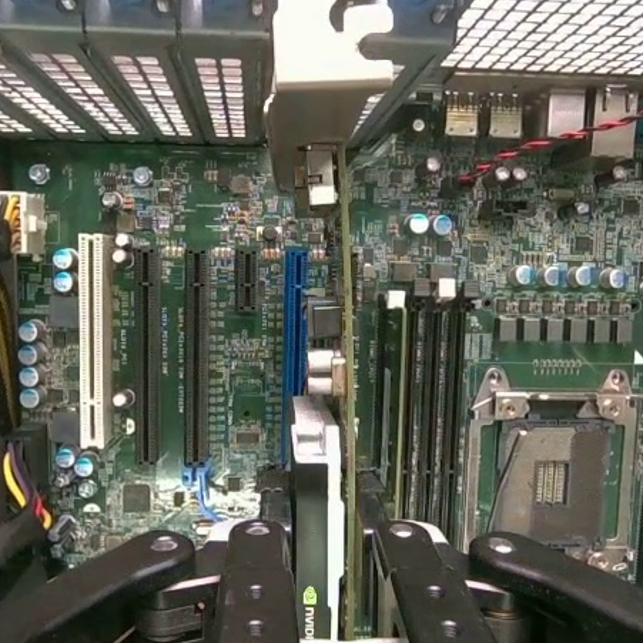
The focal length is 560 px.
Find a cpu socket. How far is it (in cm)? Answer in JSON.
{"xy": [556, 469], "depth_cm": 24.8}
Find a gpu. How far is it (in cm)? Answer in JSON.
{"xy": [314, 454], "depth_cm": 13.3}
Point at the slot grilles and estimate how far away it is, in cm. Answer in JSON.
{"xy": [114, 89], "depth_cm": 16.1}
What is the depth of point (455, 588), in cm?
8.5
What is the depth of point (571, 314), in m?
0.243
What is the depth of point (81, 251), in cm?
21.8
